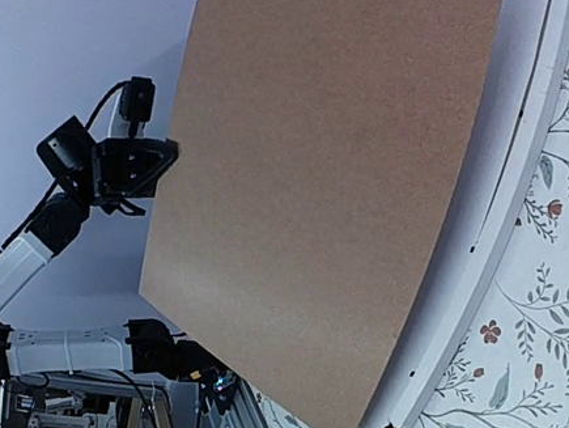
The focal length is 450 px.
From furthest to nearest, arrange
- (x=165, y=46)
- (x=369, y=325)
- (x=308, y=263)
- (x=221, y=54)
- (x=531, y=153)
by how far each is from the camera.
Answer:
1. (x=165, y=46)
2. (x=221, y=54)
3. (x=308, y=263)
4. (x=369, y=325)
5. (x=531, y=153)

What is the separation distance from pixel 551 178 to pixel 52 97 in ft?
2.355

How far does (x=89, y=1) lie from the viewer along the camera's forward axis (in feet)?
2.092

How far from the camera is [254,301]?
0.393m

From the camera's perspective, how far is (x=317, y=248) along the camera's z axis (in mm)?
348

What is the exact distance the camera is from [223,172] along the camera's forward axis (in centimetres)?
41.1

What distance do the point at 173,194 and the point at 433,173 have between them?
27.8 centimetres

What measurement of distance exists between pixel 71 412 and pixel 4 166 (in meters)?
1.016

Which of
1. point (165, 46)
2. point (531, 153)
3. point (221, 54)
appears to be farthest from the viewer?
point (165, 46)

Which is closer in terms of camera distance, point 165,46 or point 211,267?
point 211,267

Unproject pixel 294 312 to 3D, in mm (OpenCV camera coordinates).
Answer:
(9, 81, 364)

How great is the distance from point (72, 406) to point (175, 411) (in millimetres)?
678

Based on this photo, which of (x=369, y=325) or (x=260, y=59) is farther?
(x=260, y=59)

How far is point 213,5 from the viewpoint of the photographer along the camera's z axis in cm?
41.0

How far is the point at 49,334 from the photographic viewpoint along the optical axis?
57.2 centimetres

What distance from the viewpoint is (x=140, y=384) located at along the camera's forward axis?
0.920 m

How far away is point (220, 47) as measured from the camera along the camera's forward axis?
16.02 inches

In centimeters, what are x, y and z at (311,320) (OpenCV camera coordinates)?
(2.3, 8.5, 35.4)

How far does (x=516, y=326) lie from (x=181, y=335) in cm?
57.7

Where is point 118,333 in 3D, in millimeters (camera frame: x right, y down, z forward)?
(-247, 178, 619)

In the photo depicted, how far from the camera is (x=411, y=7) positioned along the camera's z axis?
0.287 metres

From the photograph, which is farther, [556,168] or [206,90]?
[206,90]

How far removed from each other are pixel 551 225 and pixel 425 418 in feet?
0.559
